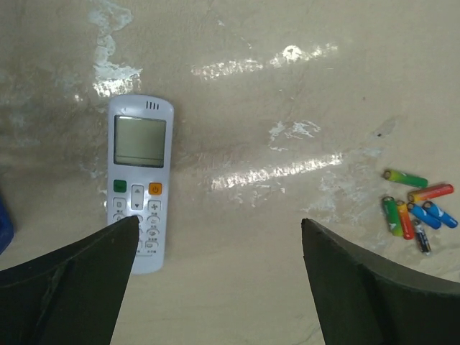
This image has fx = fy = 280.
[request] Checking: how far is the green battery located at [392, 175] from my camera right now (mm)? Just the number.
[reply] 260
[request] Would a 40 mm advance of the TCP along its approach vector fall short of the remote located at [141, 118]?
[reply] Yes
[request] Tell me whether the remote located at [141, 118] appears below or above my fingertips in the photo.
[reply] Above
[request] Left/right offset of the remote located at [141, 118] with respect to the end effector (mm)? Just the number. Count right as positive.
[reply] -58
